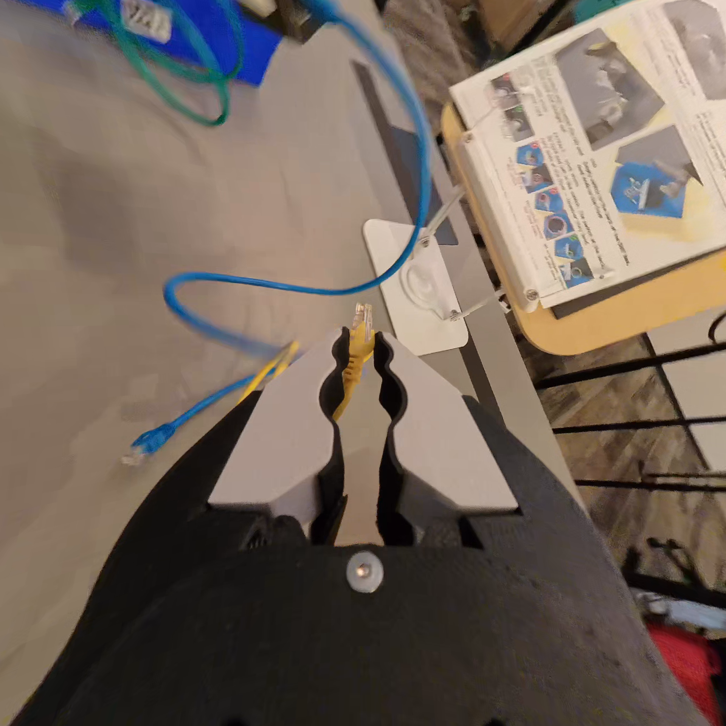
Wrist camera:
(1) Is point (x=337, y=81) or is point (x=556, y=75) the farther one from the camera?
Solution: Point (x=337, y=81)
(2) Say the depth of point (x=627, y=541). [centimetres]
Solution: About 207.2 cm
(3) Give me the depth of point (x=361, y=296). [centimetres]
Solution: About 42.9 cm
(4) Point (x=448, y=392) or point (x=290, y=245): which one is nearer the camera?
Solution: Point (x=448, y=392)
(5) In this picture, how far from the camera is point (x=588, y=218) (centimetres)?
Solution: About 33.1 cm
